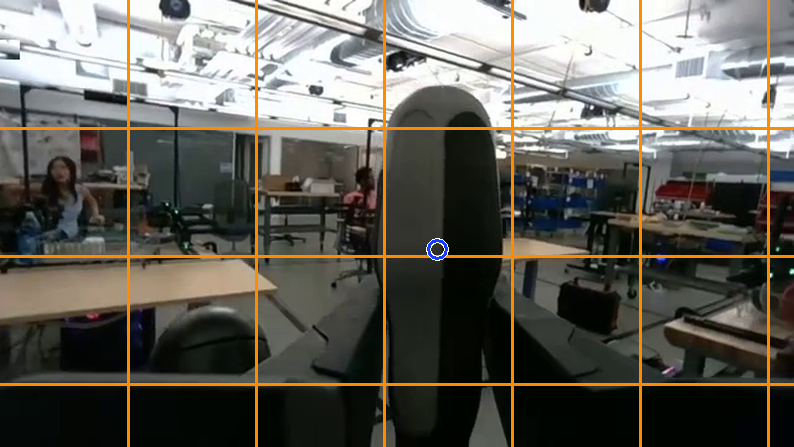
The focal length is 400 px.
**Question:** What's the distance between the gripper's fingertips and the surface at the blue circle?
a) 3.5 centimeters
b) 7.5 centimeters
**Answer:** a

